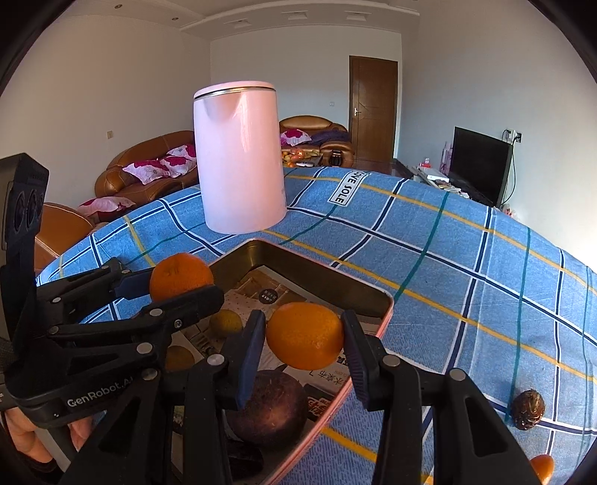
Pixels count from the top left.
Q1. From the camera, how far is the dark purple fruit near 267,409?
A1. The distance from the camera to the dark purple fruit near 267,409 is 9.6 centimeters.

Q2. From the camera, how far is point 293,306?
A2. The distance from the camera to point 293,306 is 11.3 centimeters.

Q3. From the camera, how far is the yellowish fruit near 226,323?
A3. The distance from the camera to the yellowish fruit near 226,323 is 17.3 centimeters.

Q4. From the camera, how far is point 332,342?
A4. The distance from the camera to point 332,342 is 10.0 centimeters.

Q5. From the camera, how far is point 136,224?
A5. The distance from the camera to point 136,224 is 31.0 centimeters.

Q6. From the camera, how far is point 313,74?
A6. The distance from the camera to point 313,74 is 303.6 centimeters.

